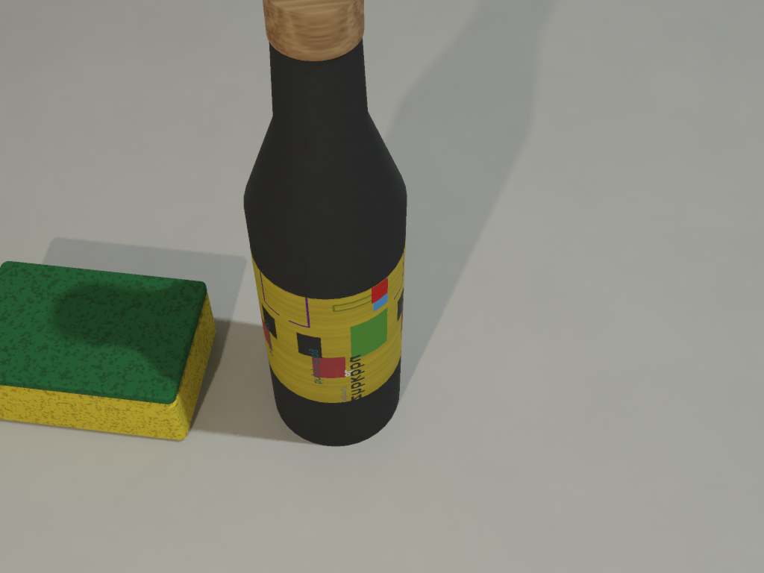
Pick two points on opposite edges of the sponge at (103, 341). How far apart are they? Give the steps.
Real size ≈ 7.4 cm
Edge pixels: (94, 430), (111, 271)
Size in pixels = √((111 − 94)² + (430 − 271)²) = 160 px
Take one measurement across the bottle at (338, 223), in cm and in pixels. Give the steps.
Real size ≈ 5.7 cm
Edge pixels: (246, 223), (405, 223)
Size in pixels = 405 − 246 = 159 px
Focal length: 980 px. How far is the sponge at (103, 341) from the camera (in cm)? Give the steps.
Distance from the camera = focal length × real size / size in pixels = 980 × 7.4 / 160 = 45.3 cm
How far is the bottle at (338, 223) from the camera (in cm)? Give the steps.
Distance from the camera = focal length × real size / size in pixels = 980 × 5.7 / 159 = 35.1 cm
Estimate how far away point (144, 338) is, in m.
0.440
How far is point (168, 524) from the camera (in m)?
0.429
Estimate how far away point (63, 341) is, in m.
0.439
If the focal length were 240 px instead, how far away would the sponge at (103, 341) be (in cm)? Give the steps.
Distance from the camera = focal length × real size / size in pixels = 240 × 7.4 / 160 = 11.1 cm
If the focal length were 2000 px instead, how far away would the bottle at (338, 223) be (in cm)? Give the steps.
Distance from the camera = focal length × real size / size in pixels = 2000 × 5.7 / 159 = 71.7 cm
